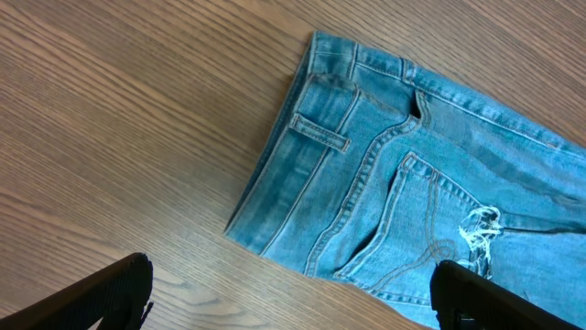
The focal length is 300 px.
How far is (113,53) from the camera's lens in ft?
0.882

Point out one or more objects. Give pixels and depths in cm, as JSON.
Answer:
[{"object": "jeans", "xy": [385, 165], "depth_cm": 28.7}]

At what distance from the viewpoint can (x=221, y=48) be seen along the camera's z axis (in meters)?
0.269

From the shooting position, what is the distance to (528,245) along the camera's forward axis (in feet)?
1.017

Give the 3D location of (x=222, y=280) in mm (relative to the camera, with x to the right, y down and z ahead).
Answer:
(-77, 123, 316)

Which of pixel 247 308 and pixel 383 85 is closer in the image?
pixel 383 85

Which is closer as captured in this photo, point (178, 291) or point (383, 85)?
point (383, 85)

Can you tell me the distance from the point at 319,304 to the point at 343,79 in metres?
0.237

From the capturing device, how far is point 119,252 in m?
0.308

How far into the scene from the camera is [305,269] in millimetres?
310

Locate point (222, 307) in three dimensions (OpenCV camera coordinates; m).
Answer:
(-0.078, 0.155, 0.323)

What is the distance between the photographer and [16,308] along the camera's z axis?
320 millimetres

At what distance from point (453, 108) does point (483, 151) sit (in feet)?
0.168

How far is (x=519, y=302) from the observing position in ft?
0.218

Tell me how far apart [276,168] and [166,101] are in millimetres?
121

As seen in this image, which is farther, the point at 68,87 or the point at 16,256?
the point at 16,256

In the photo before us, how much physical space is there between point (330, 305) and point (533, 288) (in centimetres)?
22.2

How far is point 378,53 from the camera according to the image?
27.0cm
